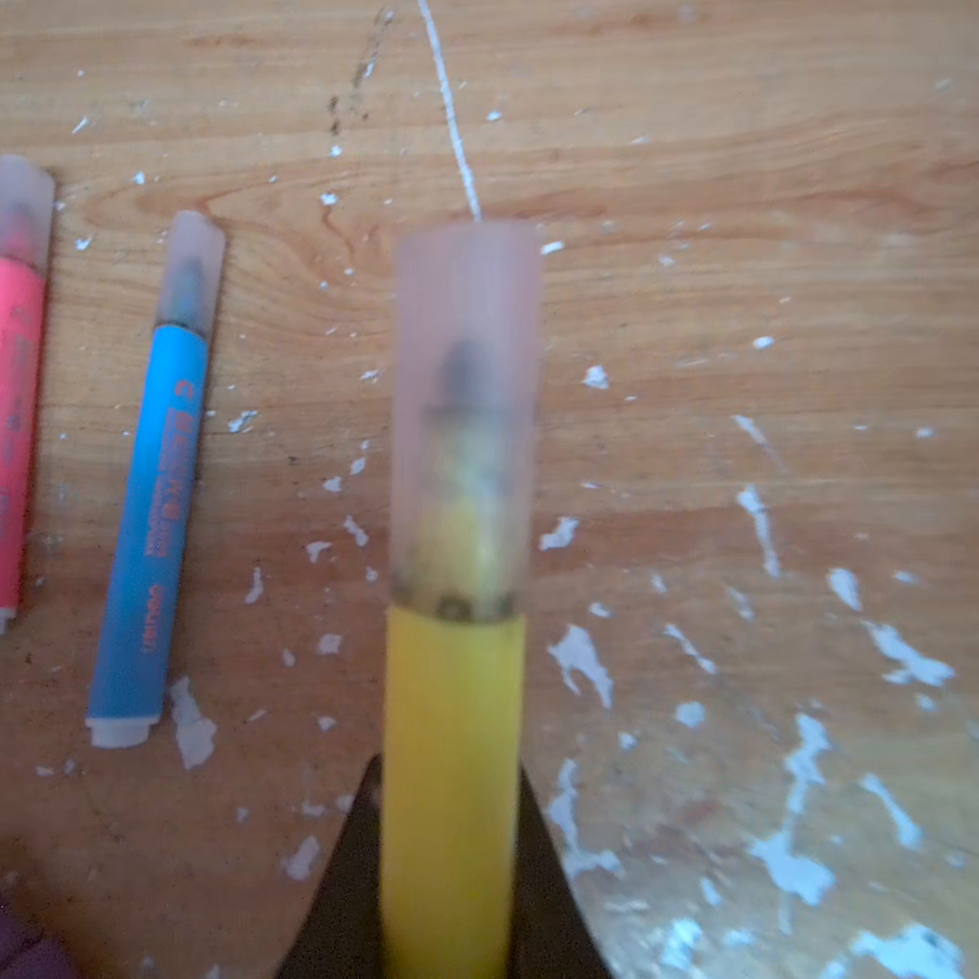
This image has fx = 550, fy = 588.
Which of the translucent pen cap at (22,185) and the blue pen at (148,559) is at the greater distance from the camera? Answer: The translucent pen cap is deeper.
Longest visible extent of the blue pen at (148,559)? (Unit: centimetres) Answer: That's around 13.4 cm.
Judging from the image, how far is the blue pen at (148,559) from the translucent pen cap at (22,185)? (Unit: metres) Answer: Just about 0.122 m.
